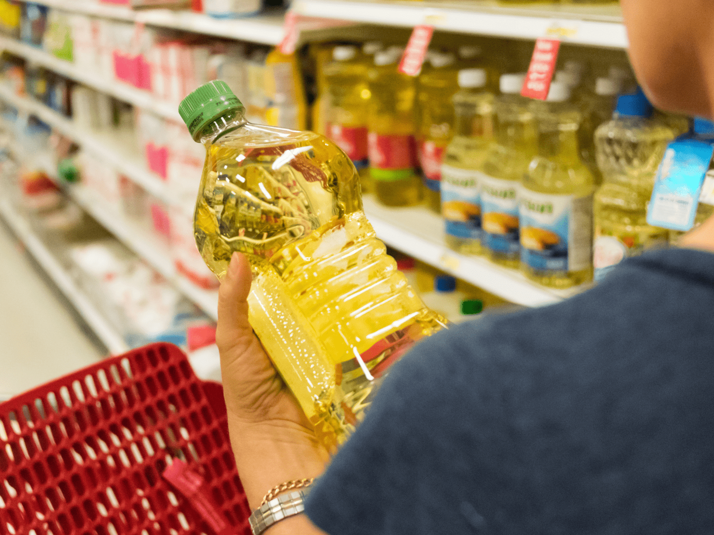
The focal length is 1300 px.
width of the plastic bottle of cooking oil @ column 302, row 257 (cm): 11
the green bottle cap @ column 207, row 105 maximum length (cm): 4
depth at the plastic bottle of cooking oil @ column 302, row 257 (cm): 89
